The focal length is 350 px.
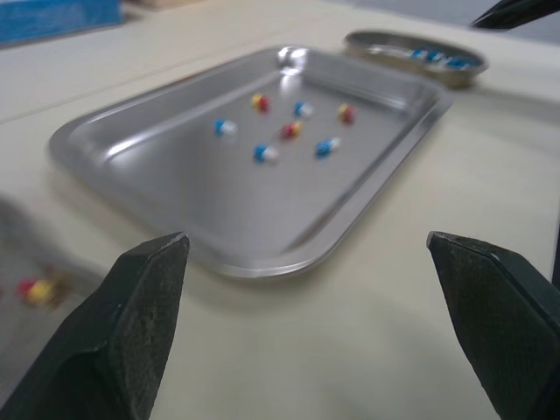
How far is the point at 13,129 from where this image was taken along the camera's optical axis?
0.915 ft

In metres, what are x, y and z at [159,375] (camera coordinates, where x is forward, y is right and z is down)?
(0.075, -0.027, 0.036)

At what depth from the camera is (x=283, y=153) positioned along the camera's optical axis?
272mm

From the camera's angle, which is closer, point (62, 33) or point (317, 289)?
point (317, 289)

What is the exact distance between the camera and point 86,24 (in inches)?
18.66

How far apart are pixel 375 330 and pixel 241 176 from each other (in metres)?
0.139

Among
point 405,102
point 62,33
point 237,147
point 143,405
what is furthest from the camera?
point 62,33

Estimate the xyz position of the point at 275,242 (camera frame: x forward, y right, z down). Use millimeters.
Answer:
(198, -4, 18)

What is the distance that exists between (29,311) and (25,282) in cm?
1.6

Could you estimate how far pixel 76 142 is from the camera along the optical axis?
232mm

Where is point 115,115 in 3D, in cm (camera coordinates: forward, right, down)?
(25.9, -12.7, -7.3)

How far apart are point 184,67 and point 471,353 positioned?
0.414m

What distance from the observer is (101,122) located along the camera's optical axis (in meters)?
0.251

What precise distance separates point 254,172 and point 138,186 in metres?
0.079

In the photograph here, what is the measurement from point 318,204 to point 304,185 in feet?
0.073

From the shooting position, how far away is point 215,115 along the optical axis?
31.4 cm

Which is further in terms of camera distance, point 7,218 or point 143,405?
point 7,218

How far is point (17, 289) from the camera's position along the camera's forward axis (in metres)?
0.164

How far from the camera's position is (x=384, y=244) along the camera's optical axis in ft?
0.673

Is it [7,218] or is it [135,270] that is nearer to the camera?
[135,270]

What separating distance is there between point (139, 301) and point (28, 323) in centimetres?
12.7

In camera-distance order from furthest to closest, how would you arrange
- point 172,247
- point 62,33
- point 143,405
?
point 62,33
point 172,247
point 143,405

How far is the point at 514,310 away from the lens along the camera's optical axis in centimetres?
6.7
